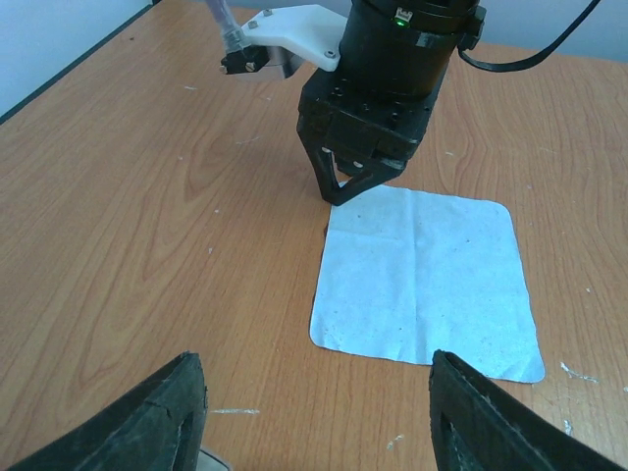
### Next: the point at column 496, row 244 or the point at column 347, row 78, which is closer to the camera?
the point at column 347, row 78

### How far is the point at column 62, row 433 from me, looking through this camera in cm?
18.3 centimetres

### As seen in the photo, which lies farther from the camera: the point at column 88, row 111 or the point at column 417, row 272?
the point at column 88, row 111

